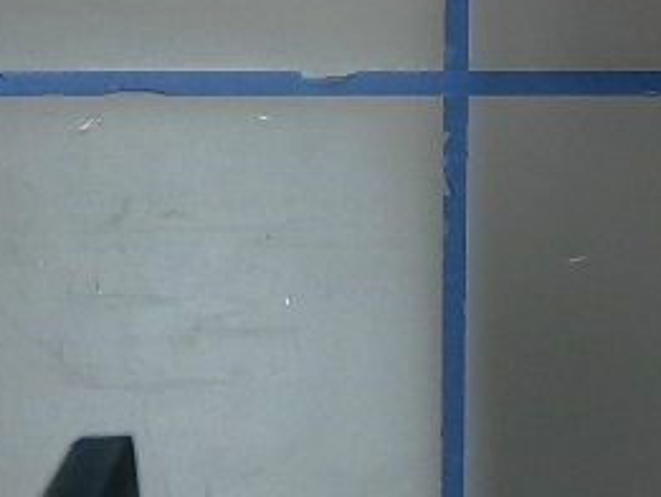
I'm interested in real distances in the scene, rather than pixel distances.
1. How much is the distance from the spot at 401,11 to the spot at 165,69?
10.1 cm.
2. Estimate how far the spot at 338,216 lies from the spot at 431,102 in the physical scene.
6.2 cm.
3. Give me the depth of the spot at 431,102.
48.2 cm.
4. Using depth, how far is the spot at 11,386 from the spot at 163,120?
13.1 cm.
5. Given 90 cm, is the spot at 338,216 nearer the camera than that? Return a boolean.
True
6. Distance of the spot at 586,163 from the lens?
48.1 cm.
